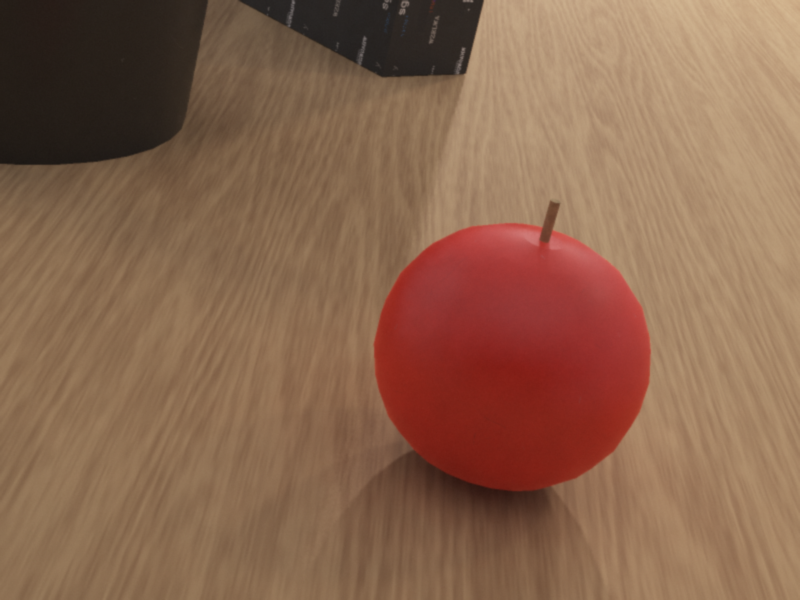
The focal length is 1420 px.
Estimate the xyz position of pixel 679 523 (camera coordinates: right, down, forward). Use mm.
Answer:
(69, 55, 351)

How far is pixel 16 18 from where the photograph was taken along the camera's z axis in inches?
17.36

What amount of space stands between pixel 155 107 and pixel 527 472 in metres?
0.233

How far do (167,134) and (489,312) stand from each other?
0.234 meters

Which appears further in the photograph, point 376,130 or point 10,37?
point 376,130

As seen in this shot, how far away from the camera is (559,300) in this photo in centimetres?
31.6

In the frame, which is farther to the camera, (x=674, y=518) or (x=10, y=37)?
(x=10, y=37)

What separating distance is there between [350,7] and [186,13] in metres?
0.183

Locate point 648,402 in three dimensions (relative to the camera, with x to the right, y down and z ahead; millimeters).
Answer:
(72, 30, 409)

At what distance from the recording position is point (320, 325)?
0.407m

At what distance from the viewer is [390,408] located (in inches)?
13.15

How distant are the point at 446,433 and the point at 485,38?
48.2 cm

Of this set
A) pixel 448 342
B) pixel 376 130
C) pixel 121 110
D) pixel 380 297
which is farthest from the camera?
pixel 376 130

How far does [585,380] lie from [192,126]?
26.6 cm

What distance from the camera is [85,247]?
16.50 inches

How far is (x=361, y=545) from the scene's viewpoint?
31.2 cm

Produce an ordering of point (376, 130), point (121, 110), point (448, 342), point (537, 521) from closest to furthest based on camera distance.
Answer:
1. point (448, 342)
2. point (537, 521)
3. point (121, 110)
4. point (376, 130)

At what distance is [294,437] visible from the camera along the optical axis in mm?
347

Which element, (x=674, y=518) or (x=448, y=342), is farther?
(x=674, y=518)

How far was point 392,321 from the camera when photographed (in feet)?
1.083

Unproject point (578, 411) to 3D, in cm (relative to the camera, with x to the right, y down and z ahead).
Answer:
(4.0, 2.5, 31.6)

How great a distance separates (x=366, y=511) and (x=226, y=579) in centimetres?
4.5

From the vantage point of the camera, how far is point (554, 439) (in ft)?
1.040
